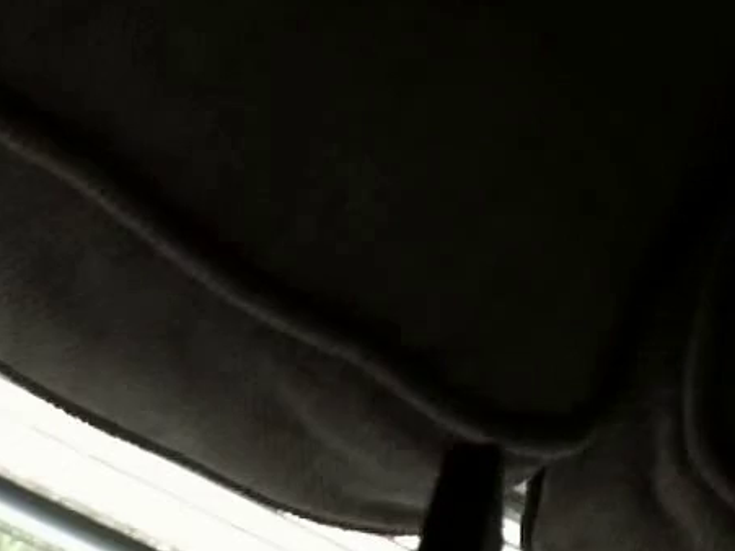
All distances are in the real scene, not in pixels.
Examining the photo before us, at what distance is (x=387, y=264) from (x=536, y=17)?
0.242ft

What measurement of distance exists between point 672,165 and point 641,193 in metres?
0.01

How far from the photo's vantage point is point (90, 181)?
0.31 m

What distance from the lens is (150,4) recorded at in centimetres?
29.2

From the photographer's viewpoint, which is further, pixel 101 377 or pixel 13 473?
pixel 13 473

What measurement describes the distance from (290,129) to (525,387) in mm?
91

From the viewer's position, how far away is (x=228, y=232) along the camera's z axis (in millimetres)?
309

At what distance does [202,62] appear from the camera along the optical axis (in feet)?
0.97

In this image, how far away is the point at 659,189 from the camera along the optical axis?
0.32 m

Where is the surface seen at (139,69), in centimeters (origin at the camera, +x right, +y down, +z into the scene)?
(-5.1, -4.7, 29.7)

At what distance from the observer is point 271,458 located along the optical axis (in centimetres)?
36.1

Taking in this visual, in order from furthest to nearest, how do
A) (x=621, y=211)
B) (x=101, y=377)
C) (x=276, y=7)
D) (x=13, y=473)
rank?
1. (x=13, y=473)
2. (x=101, y=377)
3. (x=621, y=211)
4. (x=276, y=7)

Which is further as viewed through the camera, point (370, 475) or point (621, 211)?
point (370, 475)

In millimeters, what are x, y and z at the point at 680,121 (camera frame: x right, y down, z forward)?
(87, -43, 327)

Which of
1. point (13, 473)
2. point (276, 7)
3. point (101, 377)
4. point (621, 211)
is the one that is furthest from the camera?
point (13, 473)

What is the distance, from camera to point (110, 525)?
594 mm

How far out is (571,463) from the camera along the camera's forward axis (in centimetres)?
34.2

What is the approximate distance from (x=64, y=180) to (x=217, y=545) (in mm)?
314

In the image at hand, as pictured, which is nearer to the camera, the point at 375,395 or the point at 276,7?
the point at 276,7

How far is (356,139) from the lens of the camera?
0.990 ft

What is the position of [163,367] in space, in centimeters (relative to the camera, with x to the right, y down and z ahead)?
(-5.4, 2.6, 34.2)

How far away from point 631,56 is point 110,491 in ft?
1.19
